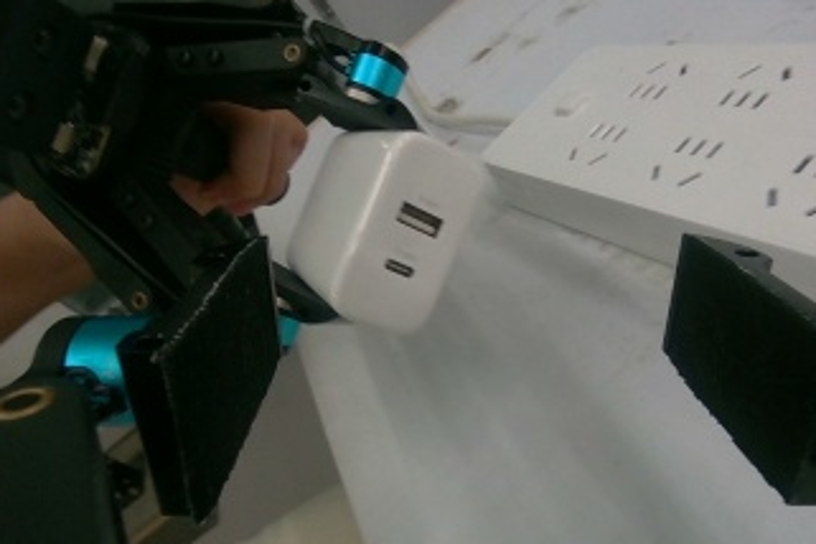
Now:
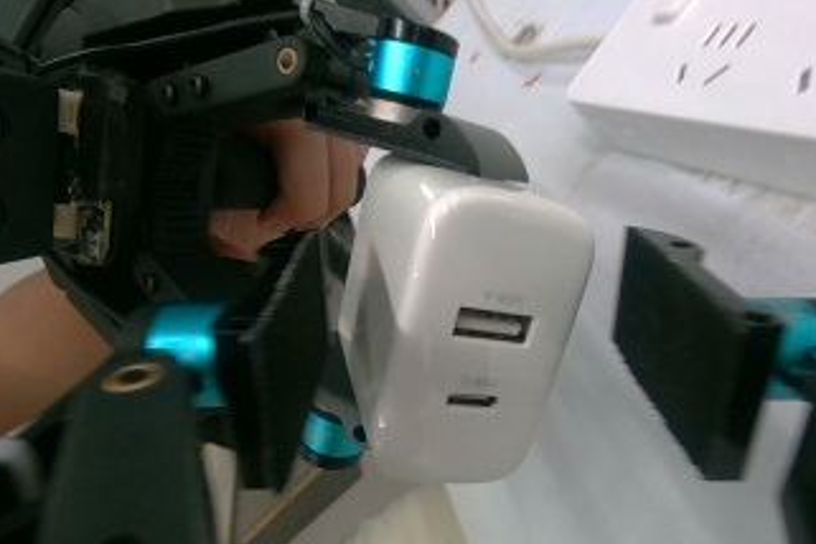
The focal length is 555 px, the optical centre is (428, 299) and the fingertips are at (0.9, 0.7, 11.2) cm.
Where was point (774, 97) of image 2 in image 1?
[635, 181]
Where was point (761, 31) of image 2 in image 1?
[630, 134]
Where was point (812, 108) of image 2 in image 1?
[659, 191]
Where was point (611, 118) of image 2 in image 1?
[516, 181]
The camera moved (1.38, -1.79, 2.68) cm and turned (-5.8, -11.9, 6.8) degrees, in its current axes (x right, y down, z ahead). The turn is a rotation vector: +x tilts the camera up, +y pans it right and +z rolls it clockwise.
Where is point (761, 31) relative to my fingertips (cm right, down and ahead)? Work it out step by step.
Match in image 1: (630, 134)
Lens distortion: small, but there's too little parallax to triangulate reliably
Depth by eye ≈ 16.1 cm
Right of the camera ≈ 9.8 cm
Down from the camera ≈ -7.9 cm
From the fingertips = (right, down, depth) − fingertips = (9.8, -7.9, 16.1) − (0.9, 0.7, 11.2) = (8.9, -8.6, 4.9) cm
Between the fingers? no
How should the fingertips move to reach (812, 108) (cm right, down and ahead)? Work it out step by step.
Match in image 1: (659, 191)
Lens distortion: small, but there's too little parallax to triangulate reliably
Depth by eye ≈ 13.6 cm
Right of the camera = (x − centre x) × depth ÷ focal length = (812 − 428) × 13.6 ÷ 555 = 9.4 cm
Down from the camera = (y − centre y) × depth ÷ focal length = (108 − 299) × 13.6 ÷ 555 = -4.7 cm
From the fingertips = (right, down, depth) − fingertips = (9.4, -4.7, 13.6) − (0.9, 0.7, 11.2) = (8.5, -5.4, 2.4) cm
Between the fingers? no
